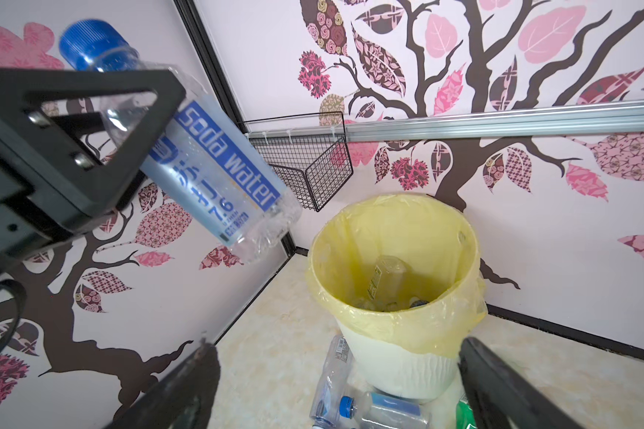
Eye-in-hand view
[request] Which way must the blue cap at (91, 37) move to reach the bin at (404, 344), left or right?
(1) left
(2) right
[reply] 2
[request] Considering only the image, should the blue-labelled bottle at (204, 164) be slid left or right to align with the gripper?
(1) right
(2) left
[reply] 1
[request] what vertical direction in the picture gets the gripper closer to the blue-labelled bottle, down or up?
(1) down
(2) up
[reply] 2
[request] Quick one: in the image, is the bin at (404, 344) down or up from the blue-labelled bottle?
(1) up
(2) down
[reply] 2
